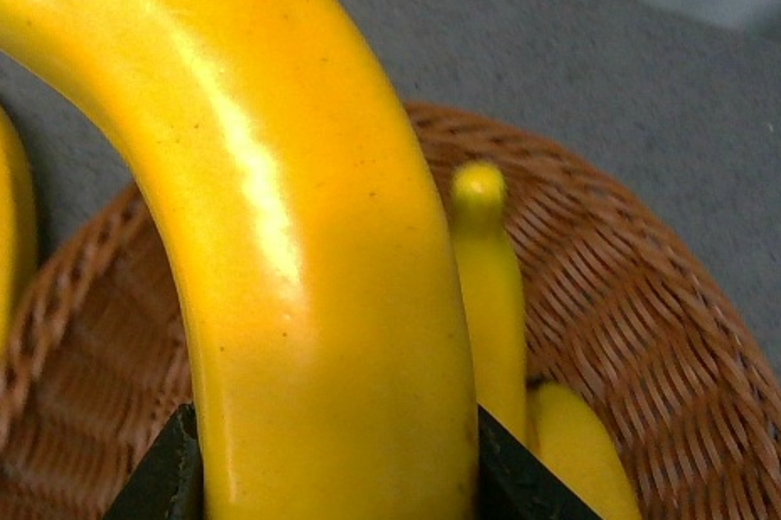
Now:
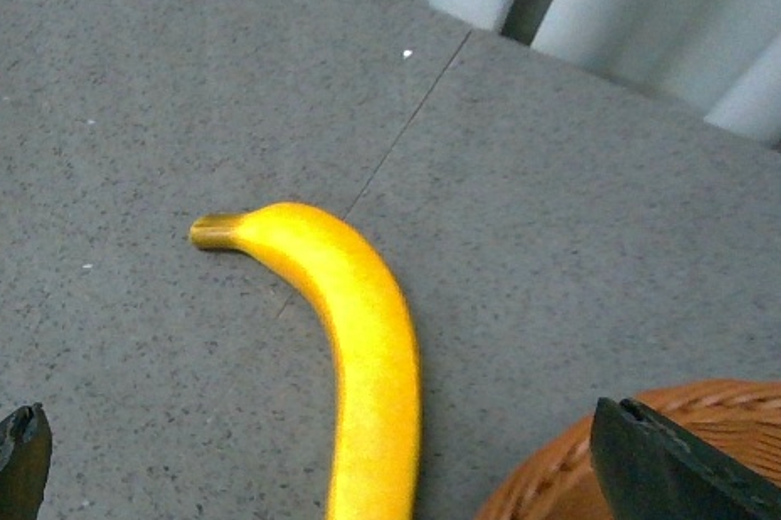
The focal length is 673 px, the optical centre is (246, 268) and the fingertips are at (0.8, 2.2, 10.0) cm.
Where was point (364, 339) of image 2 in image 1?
out of view
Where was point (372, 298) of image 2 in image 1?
out of view
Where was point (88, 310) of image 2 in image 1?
out of view
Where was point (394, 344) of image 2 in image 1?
out of view
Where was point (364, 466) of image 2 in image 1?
out of view
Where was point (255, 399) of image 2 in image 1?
out of view
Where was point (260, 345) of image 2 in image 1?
out of view
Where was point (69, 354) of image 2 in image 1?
out of view
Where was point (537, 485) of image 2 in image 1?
[98, 240]
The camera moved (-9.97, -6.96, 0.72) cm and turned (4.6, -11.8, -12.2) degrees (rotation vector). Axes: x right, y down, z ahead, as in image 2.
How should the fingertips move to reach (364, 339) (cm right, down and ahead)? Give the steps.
Same point in image 1: out of view, so can't triangulate
Depth ≈ 28.1 cm
Right of the camera = (x - centre x) × depth / focal length = (364 - 246) × 28.1 / 673 = 4.9 cm
Down from the camera = (y - centre y) × depth / focal length = (339 - 268) × 28.1 / 673 = 3.0 cm
Offset = (right, down, depth) - fingertips = (4.9, 3.0, 28.1) - (0.8, 2.2, 10.0) = (4.1, 0.8, 18.1) cm
Between the fingers? no
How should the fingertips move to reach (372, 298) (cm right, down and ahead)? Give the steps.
Same point in image 1: out of view, so can't triangulate
Depth ≈ 29.0 cm
Right of the camera = (x - centre x) × depth / focal length = (372 - 246) × 29.0 / 673 = 5.4 cm
Down from the camera = (y - centre y) × depth / focal length = (298 - 268) × 29.0 / 673 = 1.3 cm
Offset = (right, down, depth) - fingertips = (5.4, 1.3, 29.0) - (0.8, 2.2, 10.0) = (4.6, -0.9, 19.0) cm
Between the fingers? no
